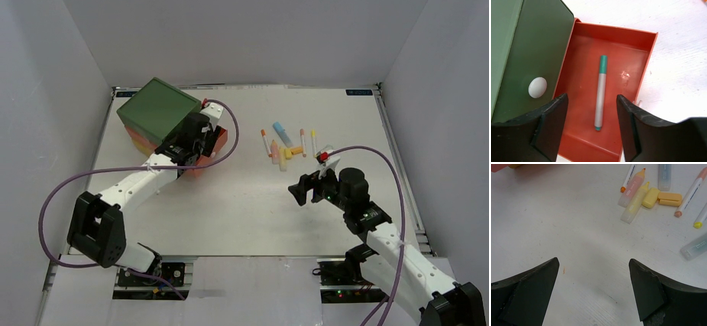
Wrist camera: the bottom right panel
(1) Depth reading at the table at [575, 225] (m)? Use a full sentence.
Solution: Seen from the camera, the table at [575, 225] lies at a depth of 0.298 m.
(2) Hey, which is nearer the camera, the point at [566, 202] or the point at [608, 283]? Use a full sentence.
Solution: Depth-wise, of the point at [566, 202] and the point at [608, 283], the nearer is the point at [608, 283].
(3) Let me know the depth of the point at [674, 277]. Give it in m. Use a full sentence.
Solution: The point at [674, 277] has a depth from the camera of 0.229 m.
